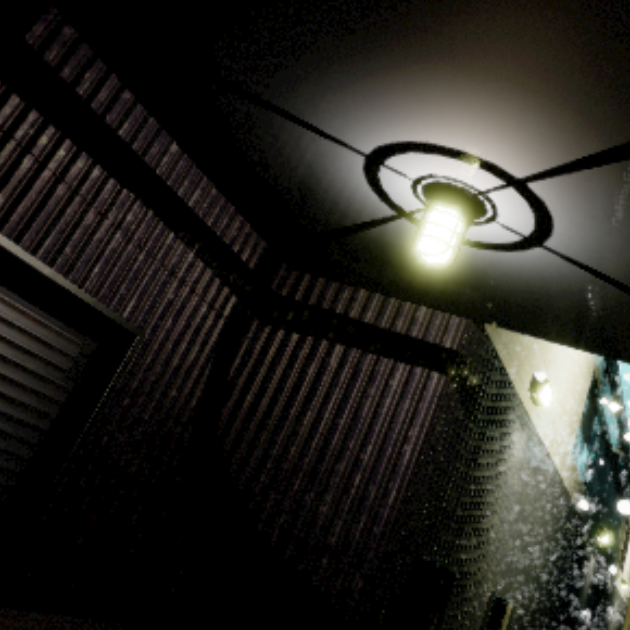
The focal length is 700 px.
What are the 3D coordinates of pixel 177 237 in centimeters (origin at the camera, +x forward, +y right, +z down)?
(578, -114, -65)

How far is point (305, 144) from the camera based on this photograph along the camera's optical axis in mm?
4487

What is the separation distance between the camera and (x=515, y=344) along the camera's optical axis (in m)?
7.79

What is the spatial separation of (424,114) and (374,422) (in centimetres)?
336

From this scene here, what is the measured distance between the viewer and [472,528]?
7860 mm

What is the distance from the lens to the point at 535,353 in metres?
8.63

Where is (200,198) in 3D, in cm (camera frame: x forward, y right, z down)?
(588, -97, -100)

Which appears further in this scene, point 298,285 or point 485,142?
point 298,285

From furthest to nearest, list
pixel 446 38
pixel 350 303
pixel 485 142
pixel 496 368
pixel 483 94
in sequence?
1. pixel 496 368
2. pixel 350 303
3. pixel 485 142
4. pixel 483 94
5. pixel 446 38

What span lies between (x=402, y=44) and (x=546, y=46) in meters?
0.68

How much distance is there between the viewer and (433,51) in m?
3.04

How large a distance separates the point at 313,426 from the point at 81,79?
3581mm

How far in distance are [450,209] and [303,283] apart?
3118mm

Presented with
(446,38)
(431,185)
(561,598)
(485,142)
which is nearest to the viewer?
(446,38)

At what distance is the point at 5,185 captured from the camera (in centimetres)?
436

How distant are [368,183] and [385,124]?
822 mm

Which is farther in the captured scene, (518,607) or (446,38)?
(518,607)

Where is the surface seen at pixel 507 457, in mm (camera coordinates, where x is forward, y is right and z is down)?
(8506, 2240, 1584)

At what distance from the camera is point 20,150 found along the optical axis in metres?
4.36

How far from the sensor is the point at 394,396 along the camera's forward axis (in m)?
6.31

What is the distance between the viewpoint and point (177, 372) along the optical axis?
6.28m

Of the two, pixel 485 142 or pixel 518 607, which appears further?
pixel 518 607

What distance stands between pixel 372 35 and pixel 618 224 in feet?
5.74
